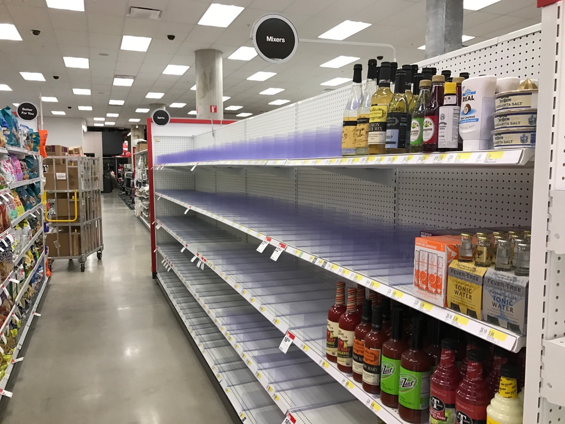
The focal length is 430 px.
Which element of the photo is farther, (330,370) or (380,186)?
(380,186)

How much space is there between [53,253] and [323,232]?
6.09 m

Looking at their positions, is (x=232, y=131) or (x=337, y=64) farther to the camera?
(x=337, y=64)

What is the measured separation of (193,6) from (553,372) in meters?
7.10

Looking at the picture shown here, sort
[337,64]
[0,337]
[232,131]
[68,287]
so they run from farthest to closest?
[337,64] → [68,287] → [232,131] → [0,337]

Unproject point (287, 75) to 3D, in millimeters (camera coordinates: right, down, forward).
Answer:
(126, -3681, 11633)

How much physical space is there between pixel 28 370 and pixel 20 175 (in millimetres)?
1880

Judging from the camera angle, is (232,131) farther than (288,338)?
Yes

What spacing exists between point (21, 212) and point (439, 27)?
454 centimetres

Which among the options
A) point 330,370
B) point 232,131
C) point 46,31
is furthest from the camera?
point 46,31

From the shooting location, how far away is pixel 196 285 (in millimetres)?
4121

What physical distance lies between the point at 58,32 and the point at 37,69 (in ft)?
11.0

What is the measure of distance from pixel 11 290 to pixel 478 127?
3.98 m

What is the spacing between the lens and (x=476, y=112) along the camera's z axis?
105 centimetres

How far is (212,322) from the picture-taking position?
13.8ft

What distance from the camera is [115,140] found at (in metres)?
28.5

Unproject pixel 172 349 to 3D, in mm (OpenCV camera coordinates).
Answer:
(-1027, 1291, 4047)

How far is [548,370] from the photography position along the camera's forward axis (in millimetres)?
891

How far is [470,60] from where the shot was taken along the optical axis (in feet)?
5.52

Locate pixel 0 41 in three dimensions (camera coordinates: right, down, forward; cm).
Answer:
(-542, -327, 829)

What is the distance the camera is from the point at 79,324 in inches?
185

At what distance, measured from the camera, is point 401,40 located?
8.62m

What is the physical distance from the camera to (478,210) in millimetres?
1705
